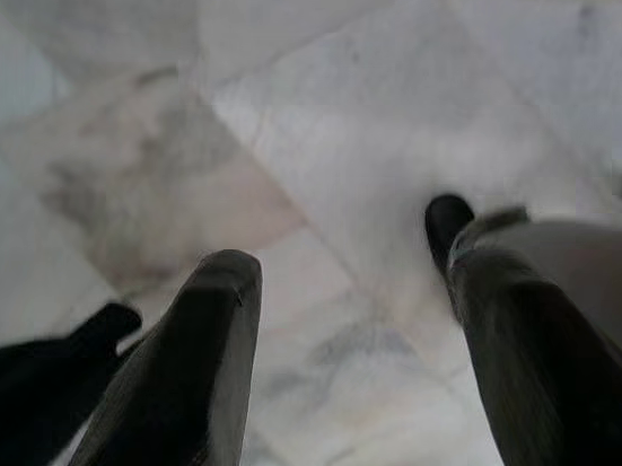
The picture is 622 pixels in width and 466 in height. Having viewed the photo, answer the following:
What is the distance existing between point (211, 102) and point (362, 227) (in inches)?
10.67

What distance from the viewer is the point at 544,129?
0.579m

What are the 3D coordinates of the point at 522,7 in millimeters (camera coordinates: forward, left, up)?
(563, -268, 286)

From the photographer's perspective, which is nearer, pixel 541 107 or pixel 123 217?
pixel 541 107

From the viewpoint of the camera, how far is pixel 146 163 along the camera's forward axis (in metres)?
0.660

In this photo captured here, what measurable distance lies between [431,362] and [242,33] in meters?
0.523

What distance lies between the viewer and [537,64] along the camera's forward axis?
0.570 meters

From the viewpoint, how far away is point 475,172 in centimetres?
59.7

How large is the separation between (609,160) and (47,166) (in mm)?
784

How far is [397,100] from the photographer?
59.9cm

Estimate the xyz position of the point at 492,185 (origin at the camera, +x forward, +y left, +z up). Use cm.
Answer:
(59.6, -24.2, 6.3)

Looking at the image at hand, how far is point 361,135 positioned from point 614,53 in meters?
0.332

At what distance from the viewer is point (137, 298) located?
695 millimetres

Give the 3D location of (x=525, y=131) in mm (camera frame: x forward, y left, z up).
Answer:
(583, -280, 133)

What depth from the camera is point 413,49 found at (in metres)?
0.588

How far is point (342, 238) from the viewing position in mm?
630

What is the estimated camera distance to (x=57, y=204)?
0.695 meters

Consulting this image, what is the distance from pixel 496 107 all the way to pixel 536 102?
2.02 inches

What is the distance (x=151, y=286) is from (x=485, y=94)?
0.542 m
